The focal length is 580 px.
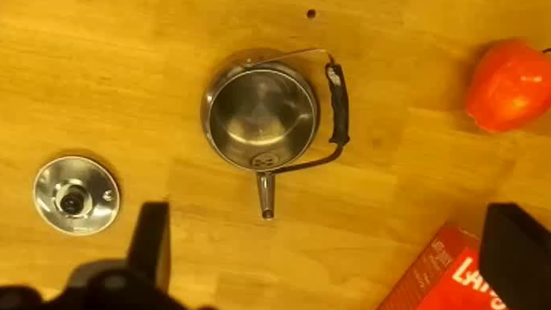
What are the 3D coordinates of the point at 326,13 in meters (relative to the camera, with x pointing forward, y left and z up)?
(0.572, -0.048, 0.136)

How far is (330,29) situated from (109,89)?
0.754 feet

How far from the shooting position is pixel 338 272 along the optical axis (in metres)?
0.677

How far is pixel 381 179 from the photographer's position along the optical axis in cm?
63.7

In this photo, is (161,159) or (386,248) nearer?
(161,159)

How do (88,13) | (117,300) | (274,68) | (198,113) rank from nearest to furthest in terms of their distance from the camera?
1. (117,300)
2. (274,68)
3. (88,13)
4. (198,113)

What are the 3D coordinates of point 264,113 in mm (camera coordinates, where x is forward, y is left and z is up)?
(562, 11, 40)

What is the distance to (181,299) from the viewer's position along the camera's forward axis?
2.233 ft

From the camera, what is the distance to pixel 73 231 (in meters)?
0.631

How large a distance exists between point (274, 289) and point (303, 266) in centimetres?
4.6

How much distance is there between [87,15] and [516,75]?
1.316ft

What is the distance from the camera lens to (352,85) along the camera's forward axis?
598 mm

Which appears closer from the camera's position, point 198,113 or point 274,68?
point 274,68

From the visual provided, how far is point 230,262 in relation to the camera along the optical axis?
0.666 meters

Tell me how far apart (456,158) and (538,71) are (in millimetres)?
129

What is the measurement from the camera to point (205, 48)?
0.576 m

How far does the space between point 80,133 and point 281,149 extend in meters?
0.214

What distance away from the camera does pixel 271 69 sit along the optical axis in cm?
52.0

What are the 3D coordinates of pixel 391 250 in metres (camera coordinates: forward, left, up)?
(0.669, -0.128, -0.107)

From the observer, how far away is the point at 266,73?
0.539 meters

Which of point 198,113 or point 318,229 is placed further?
point 318,229

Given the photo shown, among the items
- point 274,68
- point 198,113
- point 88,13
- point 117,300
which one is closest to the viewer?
point 117,300

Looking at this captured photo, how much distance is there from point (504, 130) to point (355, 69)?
150 mm
